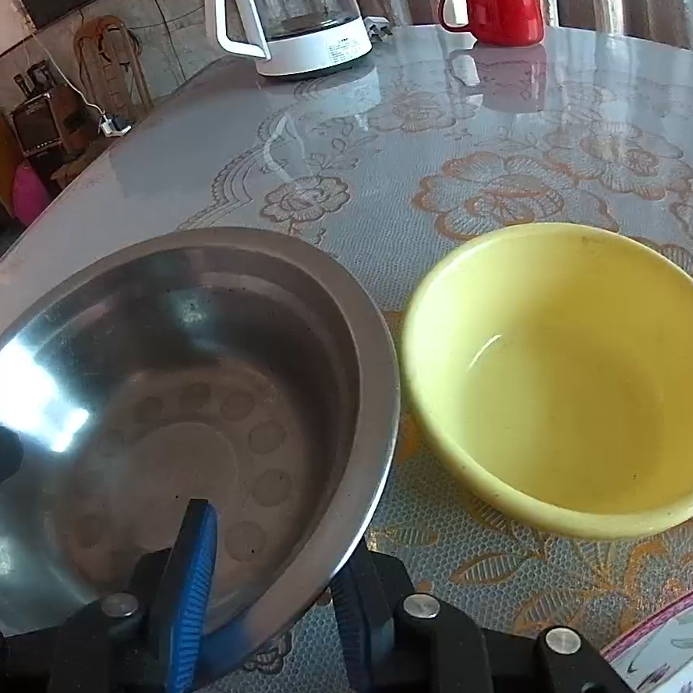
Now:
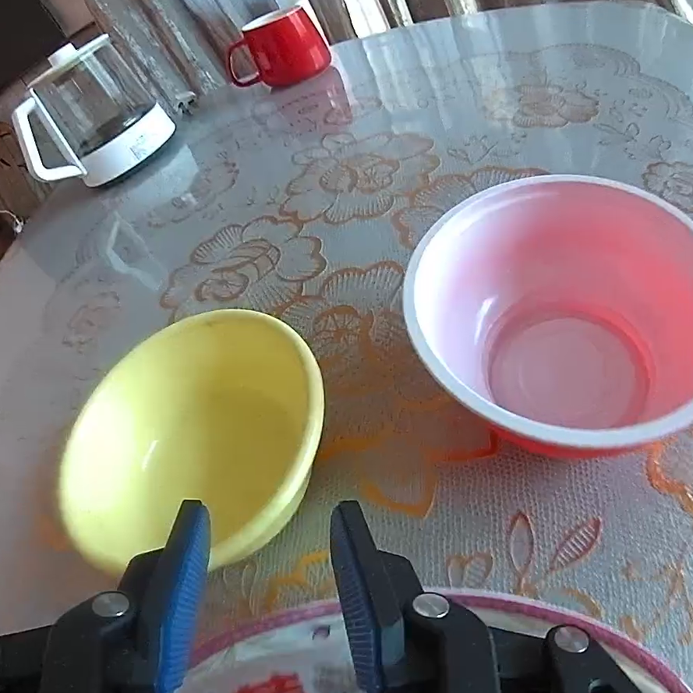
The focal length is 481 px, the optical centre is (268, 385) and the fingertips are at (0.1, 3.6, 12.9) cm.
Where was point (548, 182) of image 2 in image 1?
out of view
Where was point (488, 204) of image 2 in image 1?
out of view
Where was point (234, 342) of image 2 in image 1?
[599, 269]
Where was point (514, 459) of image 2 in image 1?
out of view
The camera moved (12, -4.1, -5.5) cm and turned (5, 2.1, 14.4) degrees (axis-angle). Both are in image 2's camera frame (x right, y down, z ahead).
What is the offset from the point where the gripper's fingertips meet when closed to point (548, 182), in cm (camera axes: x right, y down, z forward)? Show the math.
Match in image 1: out of view, so can't triangulate
Depth ~ 14.9 cm
Right of the camera ~ 10.7 cm
Down from the camera ~ -7.8 cm
From the fingertips = (right, down, depth) - fingertips = (10.7, -7.8, 14.9) - (0.1, 3.6, 12.9) = (10.6, -11.4, 2.0) cm
Between the fingers? no
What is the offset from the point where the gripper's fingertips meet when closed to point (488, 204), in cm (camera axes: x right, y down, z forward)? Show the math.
Match in image 1: out of view, so can't triangulate
Depth ~ 15.8 cm
Right of the camera ~ 8.3 cm
Down from the camera ~ -6.8 cm
From the fingertips = (right, down, depth) - fingertips = (8.3, -6.8, 15.8) - (0.1, 3.6, 12.9) = (8.2, -10.4, 2.9) cm
Between the fingers? no
